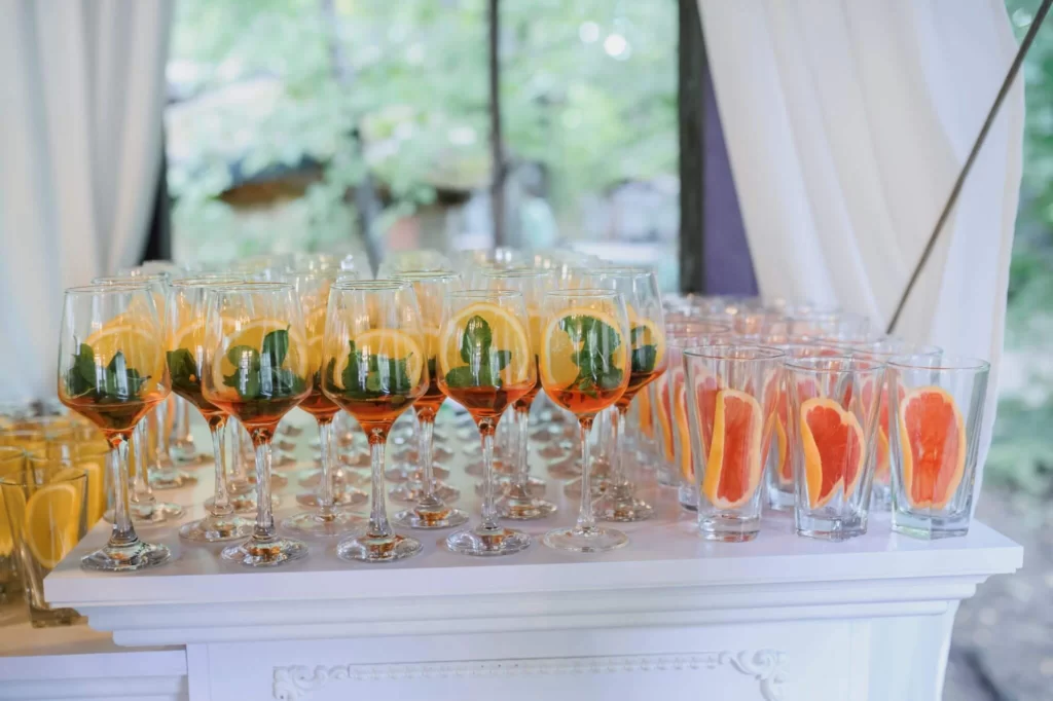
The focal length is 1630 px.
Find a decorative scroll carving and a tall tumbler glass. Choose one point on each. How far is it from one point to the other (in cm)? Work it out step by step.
Decorative scroll carving: at (324, 674), depth ~ 120.1 cm
Tall tumbler glass: at (731, 433), depth ~ 120.4 cm
Gap in the image plane ~ 34.8 cm
Depth gap = 120.4 - 120.1 = 0.3 cm
Total distance = sqrt(gap in the image plane**2 + depth gap**2) = sqrt(34.8**2 + 0.3**2) = 34.8 cm
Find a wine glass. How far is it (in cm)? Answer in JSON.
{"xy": [115, 394], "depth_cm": 116.7}
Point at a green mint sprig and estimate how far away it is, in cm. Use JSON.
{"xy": [371, 376], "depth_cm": 115.5}
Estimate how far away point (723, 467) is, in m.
1.20
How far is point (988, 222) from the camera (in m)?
1.47
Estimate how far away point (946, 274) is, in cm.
149.2
